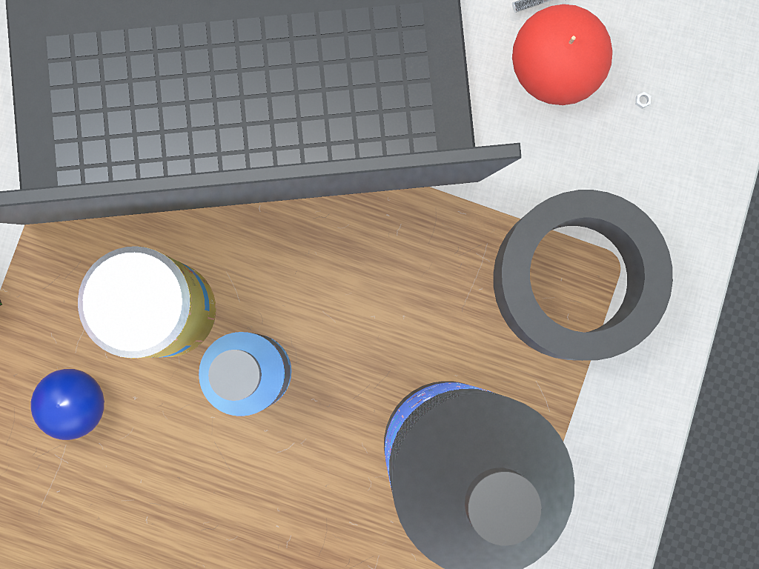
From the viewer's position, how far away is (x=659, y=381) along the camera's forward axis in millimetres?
763

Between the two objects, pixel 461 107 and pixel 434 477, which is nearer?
pixel 434 477

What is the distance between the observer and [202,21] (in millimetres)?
760

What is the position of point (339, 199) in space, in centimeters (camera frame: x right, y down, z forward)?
(-2.8, -6.0, 76.6)

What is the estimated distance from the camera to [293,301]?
0.76 m

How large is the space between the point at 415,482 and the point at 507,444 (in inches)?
1.92

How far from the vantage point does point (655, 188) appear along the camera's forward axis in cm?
77.2

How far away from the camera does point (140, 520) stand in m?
0.75

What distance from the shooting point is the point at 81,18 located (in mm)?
759

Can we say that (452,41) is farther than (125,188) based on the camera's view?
Yes

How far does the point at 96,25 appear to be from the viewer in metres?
0.76

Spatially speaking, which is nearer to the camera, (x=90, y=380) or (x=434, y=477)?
(x=434, y=477)

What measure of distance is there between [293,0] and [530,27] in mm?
167

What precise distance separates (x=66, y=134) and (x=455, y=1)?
286 millimetres

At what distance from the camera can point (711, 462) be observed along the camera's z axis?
1.52 meters

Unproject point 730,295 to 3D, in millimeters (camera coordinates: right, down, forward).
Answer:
(496, 15, 1540)

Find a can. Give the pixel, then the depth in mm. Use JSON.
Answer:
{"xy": [145, 304], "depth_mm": 638}

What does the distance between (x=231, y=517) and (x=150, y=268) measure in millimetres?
206
